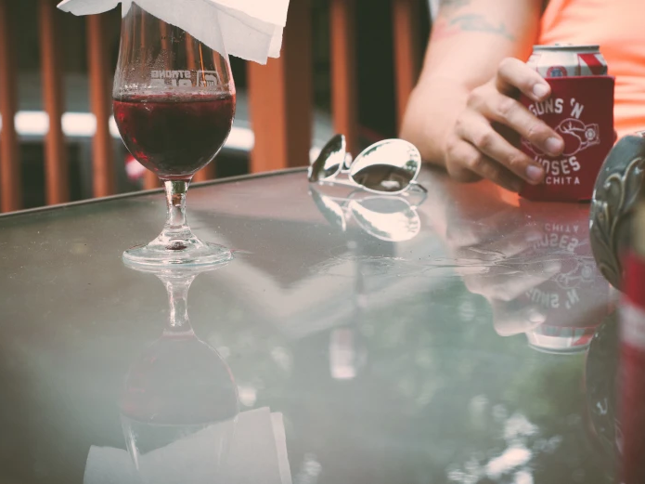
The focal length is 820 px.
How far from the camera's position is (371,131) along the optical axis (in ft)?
10.6

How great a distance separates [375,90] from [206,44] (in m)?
2.40

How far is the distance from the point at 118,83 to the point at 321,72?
266 cm

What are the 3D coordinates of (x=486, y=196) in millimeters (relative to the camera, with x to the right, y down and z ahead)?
(243, -67, 1215)

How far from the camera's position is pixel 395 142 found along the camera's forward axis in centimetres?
129

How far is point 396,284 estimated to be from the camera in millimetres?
717

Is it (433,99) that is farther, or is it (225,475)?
(433,99)

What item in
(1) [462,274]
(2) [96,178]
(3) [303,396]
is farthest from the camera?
(2) [96,178]

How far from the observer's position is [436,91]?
5.48 ft

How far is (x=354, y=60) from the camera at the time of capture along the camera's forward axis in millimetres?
2453

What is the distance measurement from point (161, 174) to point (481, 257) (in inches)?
13.8

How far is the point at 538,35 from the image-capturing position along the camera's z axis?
1.85 m

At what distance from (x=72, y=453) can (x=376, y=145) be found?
970 mm

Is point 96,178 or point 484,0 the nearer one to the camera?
point 484,0

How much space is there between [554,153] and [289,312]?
58 centimetres

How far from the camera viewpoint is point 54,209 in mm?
1119

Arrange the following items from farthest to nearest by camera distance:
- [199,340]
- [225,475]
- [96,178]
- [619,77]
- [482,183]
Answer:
1. [96,178]
2. [619,77]
3. [482,183]
4. [199,340]
5. [225,475]

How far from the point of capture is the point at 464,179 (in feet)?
4.44

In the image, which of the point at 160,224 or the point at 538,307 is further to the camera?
the point at 160,224

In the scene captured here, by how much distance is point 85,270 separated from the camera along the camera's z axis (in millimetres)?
788

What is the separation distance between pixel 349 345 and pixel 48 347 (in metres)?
0.21

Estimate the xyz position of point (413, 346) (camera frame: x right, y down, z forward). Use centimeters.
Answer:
(6, 7, 55)

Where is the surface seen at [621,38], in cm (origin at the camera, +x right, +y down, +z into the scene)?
(59, -40, 162)
